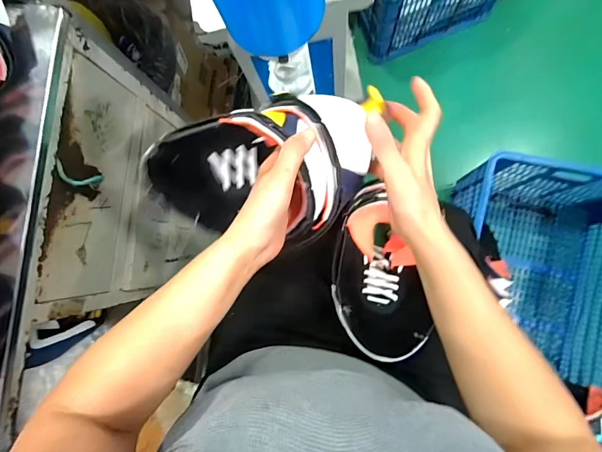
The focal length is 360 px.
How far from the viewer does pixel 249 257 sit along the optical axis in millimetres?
321

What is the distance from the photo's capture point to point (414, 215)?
0.327 meters

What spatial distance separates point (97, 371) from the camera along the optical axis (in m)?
0.285

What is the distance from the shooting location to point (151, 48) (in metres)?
0.827

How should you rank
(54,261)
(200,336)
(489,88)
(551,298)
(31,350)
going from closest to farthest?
1. (200,336)
2. (54,261)
3. (31,350)
4. (551,298)
5. (489,88)

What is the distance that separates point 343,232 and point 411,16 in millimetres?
793

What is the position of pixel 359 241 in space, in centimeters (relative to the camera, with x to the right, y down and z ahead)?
(8.7, 2.3, 54.8)

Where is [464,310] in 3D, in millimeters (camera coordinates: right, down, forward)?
(145, 75, 324)

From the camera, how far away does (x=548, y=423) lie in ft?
0.953

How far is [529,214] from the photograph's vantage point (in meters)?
1.081

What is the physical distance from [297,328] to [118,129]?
410 mm

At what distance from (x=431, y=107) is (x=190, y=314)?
0.293 meters

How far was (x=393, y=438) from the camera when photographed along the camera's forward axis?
21.8 cm

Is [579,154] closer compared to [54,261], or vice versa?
[54,261]

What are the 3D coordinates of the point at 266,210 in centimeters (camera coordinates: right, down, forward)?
(-3.0, -1.4, 31.1)

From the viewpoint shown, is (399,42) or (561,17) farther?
(561,17)

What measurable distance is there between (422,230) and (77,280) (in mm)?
466

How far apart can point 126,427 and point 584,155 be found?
192.5 cm

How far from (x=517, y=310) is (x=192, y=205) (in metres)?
1.001

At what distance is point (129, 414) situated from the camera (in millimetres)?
293

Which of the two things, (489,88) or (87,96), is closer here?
(87,96)

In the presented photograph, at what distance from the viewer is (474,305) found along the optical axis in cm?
32.2

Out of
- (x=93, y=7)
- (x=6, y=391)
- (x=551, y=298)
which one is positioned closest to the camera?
(x=6, y=391)
